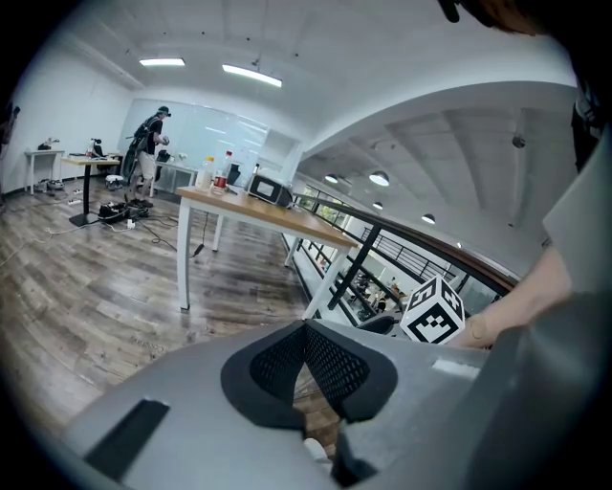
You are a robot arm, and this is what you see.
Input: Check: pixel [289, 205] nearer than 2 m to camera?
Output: yes
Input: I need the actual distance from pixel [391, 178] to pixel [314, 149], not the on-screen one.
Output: about 4.16 m
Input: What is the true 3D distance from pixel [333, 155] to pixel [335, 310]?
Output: about 6.37 m
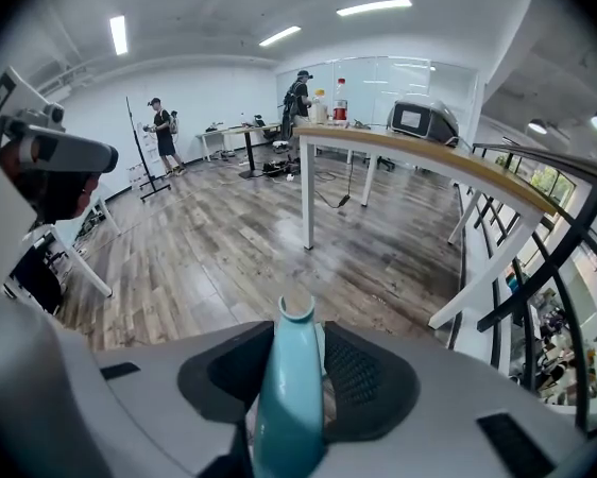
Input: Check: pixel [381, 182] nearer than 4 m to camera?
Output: yes
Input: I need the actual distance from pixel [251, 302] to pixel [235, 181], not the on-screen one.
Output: about 2.13 m
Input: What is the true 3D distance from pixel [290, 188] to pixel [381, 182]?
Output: about 1.43 m
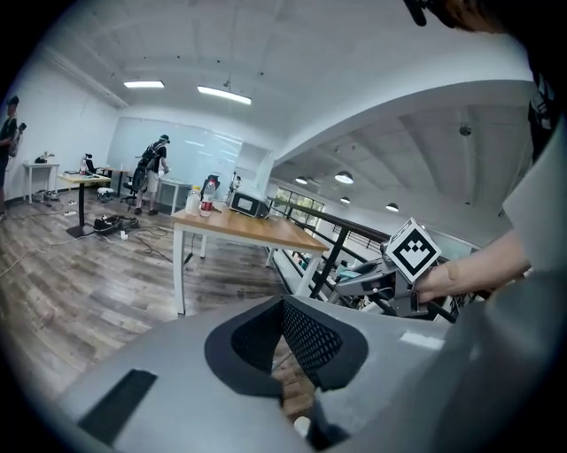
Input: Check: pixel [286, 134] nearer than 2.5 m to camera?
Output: no
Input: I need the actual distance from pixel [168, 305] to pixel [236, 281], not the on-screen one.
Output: about 0.73 m
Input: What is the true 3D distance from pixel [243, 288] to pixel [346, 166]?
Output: about 5.93 m
